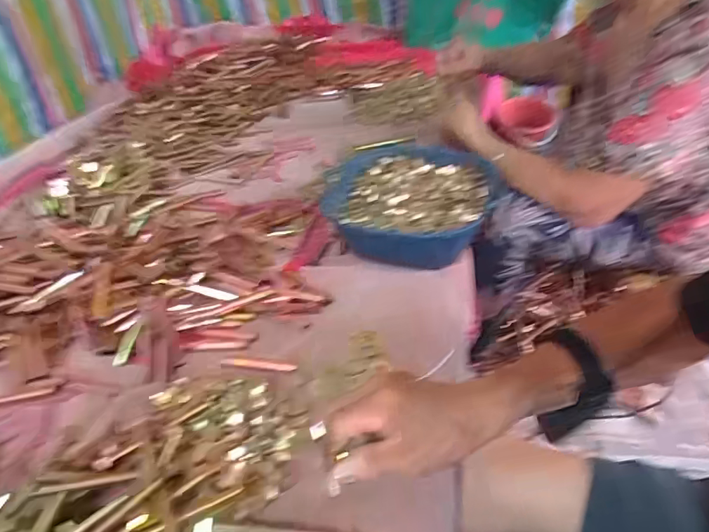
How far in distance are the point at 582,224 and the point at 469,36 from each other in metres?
0.77

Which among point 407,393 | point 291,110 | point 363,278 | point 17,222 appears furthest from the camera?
point 291,110

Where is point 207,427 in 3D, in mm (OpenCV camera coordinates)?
(-135, 148, 447)

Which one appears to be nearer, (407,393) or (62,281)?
(407,393)

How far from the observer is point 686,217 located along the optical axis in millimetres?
770

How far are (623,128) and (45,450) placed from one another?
0.78 m

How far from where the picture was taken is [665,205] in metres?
0.76

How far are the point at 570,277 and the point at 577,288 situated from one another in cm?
2.7

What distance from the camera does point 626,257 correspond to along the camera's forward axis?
2.782ft

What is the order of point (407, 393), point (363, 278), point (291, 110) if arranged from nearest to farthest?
point (407, 393) < point (363, 278) < point (291, 110)

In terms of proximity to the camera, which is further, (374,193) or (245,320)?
(374,193)

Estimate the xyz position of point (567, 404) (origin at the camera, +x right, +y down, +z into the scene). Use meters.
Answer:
(0.182, 0.118, 0.414)

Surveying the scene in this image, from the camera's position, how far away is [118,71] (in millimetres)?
1271

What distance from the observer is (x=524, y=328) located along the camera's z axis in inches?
40.96

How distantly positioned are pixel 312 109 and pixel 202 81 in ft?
0.98

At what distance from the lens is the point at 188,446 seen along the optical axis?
43.2 centimetres

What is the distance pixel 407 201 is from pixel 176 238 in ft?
1.07

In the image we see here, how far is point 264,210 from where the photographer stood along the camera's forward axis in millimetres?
765

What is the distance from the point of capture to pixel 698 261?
0.84m

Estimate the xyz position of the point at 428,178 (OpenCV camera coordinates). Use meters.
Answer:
(0.107, -0.126, 0.700)

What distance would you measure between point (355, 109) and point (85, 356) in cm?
76.5

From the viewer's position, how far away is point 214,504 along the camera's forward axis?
394 mm

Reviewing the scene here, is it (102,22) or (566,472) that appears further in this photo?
(102,22)
